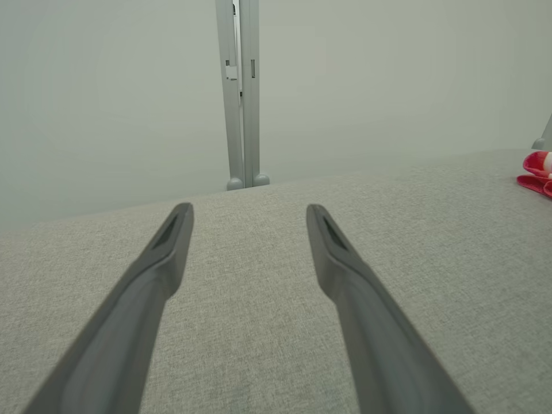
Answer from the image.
[request] Locate an upright post with one point. Answer 'None' if you can't see it.
[reply] <241, 91>
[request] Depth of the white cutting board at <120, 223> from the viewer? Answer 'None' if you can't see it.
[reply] None
[request] Locate a wall with one point. Answer 'None' if you can't see it.
[reply] <45, 85>
[request] What's the depth of the spot at pixel <502, 382> in this frame?
[reply] 17.2 cm
[request] How far does the spot at pixel <158, 138> lie from the point of view of this shot?
[reply] 57.1 cm
